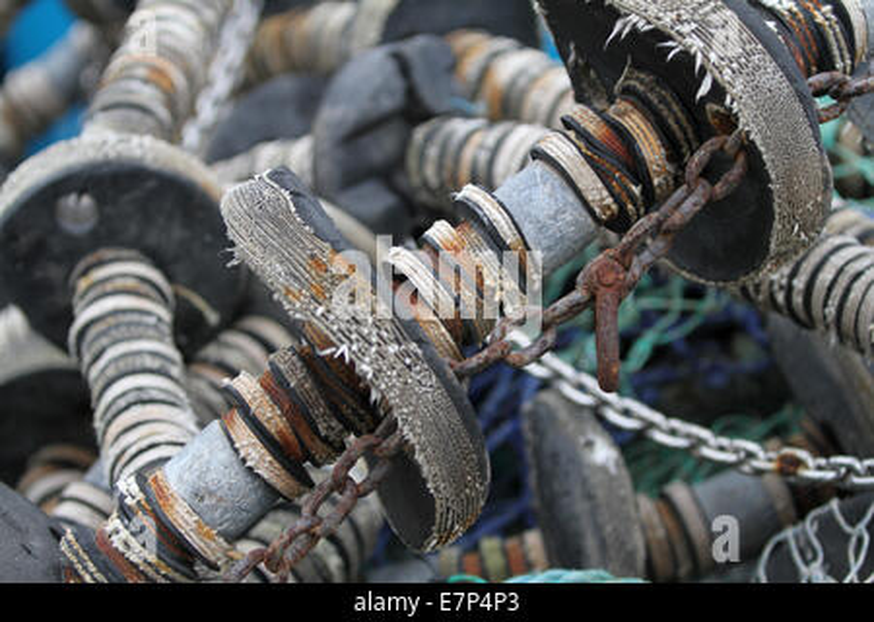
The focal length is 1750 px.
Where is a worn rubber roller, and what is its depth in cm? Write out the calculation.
Location: (375, 356)
Edge pixels: (259, 177), (472, 519)
Apparent size = √((472 − 259)² + (519 − 177)²) = 403 px
Actual size ≈ 38.0 cm
Distance = focal length × actual size ÷ apparent size = 1750 × 38.0 ÷ 403 = 165.0 cm
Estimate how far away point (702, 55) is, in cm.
168.8
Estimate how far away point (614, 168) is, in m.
1.74
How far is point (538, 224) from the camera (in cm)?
174.2
